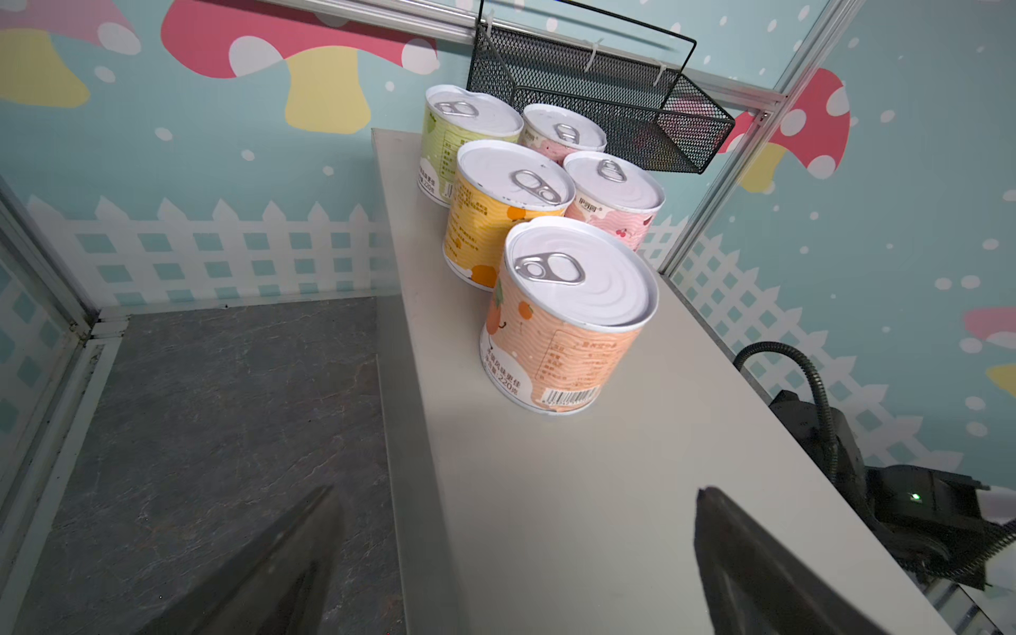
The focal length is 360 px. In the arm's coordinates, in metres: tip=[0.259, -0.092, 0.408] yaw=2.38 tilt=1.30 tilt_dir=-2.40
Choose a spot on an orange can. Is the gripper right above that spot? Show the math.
Orange can: pixel (567, 313)
Going straight down, the gripper lands at: (476, 567)
Gap right in the image ≈ 0.022 m
Gap up in the image ≈ 0.069 m
Image right, in the arm's axes = (cos(yaw), sin(yaw)) = (cos(2.38), sin(2.38)) = (-0.724, 0.690)
Image up, in the arm's axes = (-sin(yaw), cos(yaw)) = (-0.690, -0.724)
Move = gap right × image right + gap up × image up = 0.022 × (-0.724, 0.690) + 0.069 × (-0.690, -0.724) = (-0.064, -0.035) m
Target = tip + move = (0.259, -0.092) + (-0.064, -0.035) = (0.195, -0.127) m
Distance to move = √((-0.064)² + (-0.035)²) = 0.073 m
Lined up (within 0.02 m)? 0.073 ≥ 0.02, so no
